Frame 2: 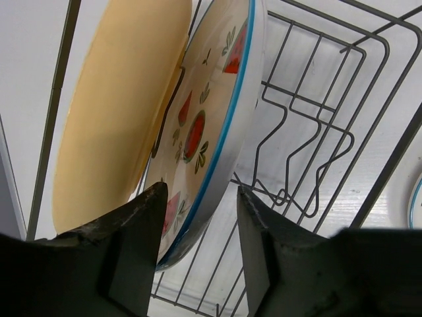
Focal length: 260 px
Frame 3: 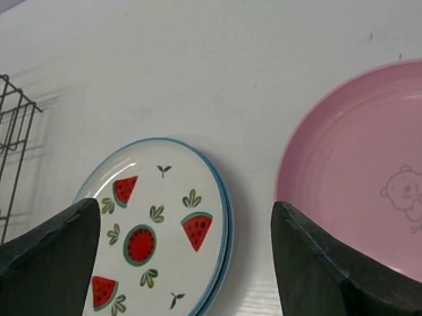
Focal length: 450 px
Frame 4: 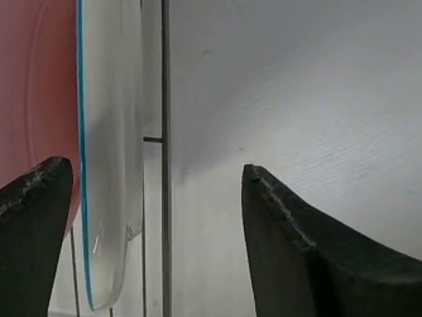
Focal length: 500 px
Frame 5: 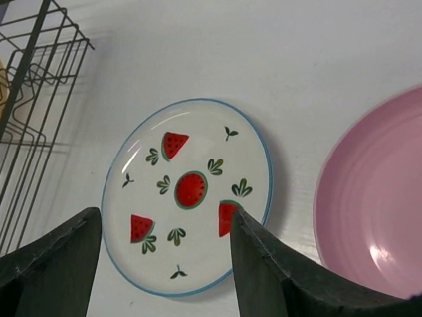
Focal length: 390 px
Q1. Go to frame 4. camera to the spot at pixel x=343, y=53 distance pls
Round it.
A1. 13 inches

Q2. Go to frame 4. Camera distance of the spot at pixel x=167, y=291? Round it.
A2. 17 inches

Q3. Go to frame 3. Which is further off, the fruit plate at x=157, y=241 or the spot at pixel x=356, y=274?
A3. the fruit plate at x=157, y=241

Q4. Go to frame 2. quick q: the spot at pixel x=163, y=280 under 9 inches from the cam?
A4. no

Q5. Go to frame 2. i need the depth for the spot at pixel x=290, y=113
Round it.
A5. 11 inches

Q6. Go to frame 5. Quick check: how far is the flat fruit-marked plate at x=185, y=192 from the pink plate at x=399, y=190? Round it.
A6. 8 inches

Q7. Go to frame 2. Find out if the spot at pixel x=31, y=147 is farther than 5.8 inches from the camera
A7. yes

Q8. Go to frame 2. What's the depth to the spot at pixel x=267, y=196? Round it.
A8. 12 inches

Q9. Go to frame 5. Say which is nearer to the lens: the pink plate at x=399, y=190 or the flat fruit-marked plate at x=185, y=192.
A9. the pink plate

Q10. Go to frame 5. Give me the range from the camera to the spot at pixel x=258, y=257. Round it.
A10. 4 inches

